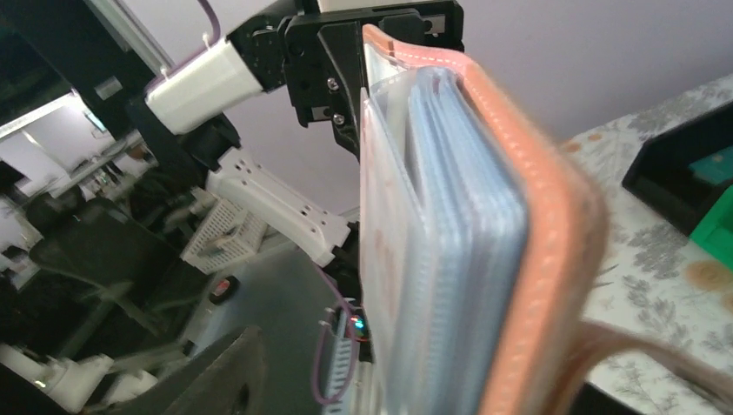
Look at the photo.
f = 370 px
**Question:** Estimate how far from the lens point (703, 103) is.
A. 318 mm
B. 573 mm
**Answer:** B.

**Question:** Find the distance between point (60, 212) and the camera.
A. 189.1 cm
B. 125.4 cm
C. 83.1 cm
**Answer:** A.

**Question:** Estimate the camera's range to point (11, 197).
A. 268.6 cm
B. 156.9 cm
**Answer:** A.

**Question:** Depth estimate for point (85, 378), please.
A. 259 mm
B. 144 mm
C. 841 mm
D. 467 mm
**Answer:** C.

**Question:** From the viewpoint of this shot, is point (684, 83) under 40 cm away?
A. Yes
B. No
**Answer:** B.

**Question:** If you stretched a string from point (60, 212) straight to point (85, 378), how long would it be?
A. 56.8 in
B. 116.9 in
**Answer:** A.

